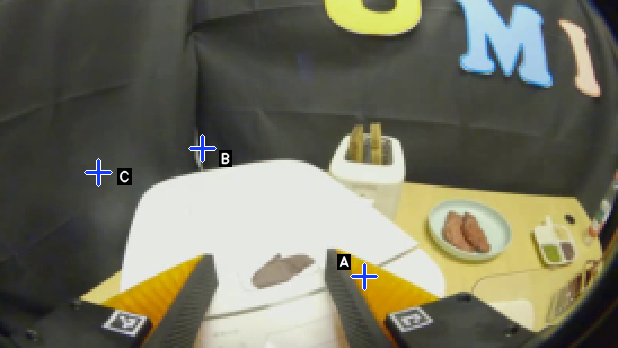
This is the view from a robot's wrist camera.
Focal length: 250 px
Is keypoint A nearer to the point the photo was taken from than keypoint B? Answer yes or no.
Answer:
yes
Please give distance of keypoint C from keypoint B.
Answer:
Estimated: 48 cm.
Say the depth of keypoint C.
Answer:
59 cm from the camera.
